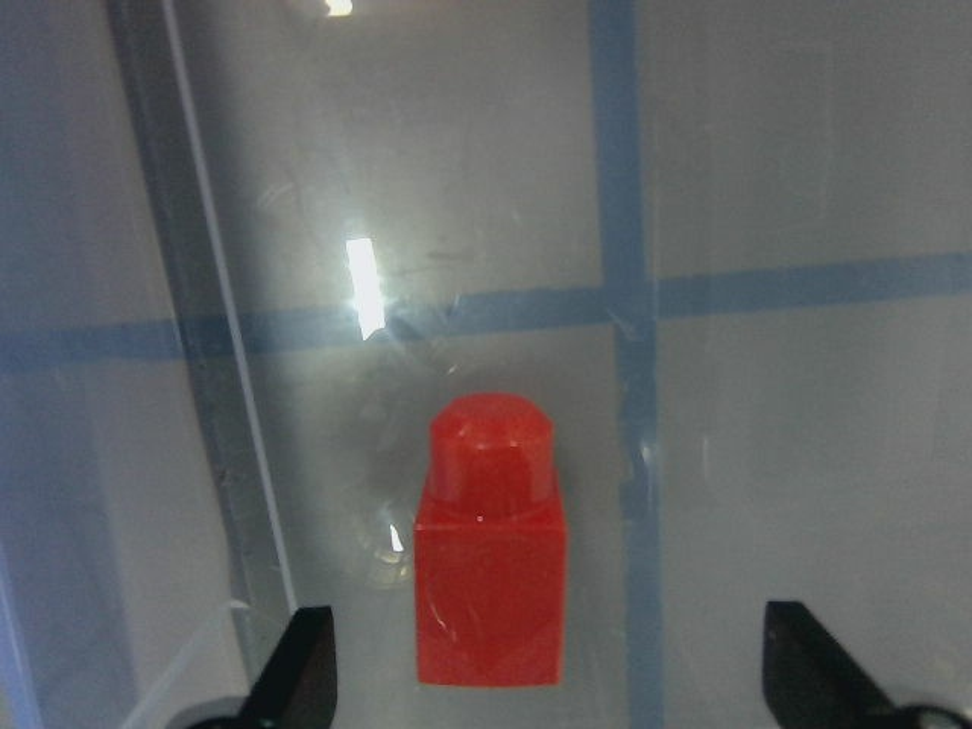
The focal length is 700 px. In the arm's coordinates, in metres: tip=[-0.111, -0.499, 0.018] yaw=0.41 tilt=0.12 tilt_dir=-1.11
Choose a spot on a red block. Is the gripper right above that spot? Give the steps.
Red block: pixel (489, 556)
Spot straight below the gripper: (544, 619)
Gap right in the picture ≈ -0.012 m
Gap up in the picture ≈ 0.025 m
Picture right, in the arm's axes = (cos(yaw), sin(yaw)) = (cos(0.41), sin(0.41)) = (0.917, 0.399)
Picture up, in the arm's axes = (-sin(yaw), cos(yaw)) = (-0.399, 0.917)
Move = gap right × picture right + gap up × picture up = -0.012 × (0.917, 0.399) + 0.025 × (-0.399, 0.917) = (-0.021, 0.018) m
Target = tip + move = (-0.111, -0.499) + (-0.021, 0.018) = (-0.132, -0.481) m
Distance to move = √((-0.021)² + 0.018²) = 0.028 m
Lined up (within 0.02 m)? 0.028 ≥ 0.02, so no
